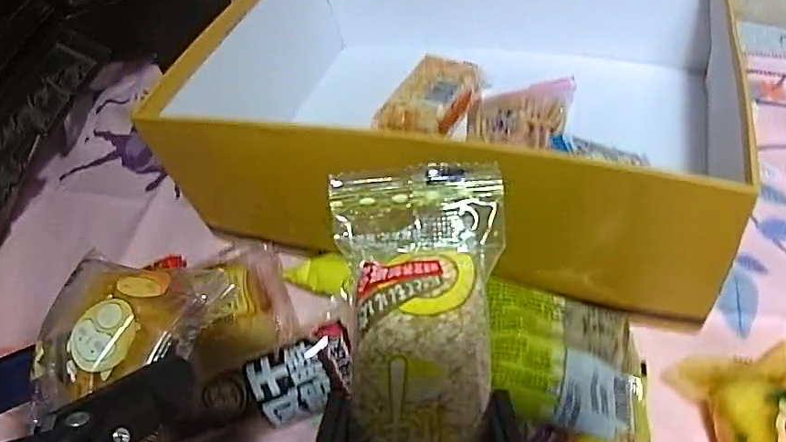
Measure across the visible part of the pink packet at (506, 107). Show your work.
True size ≈ 6.4 cm
Endpoints: (474, 103), (568, 115)
Size in pixels = √((568 - 474)² + (115 - 103)²) = 95 px
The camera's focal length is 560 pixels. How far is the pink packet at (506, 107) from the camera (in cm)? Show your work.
Depth = focal length × true size / size in pixels = 560 × 6.4 / 95 = 37.7 cm
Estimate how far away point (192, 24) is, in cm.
45.8
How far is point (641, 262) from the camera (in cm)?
24.1
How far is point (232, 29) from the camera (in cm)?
35.0
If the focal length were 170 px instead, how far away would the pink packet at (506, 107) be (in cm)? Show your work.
Depth = focal length × true size / size in pixels = 170 × 6.4 / 95 = 11.5 cm
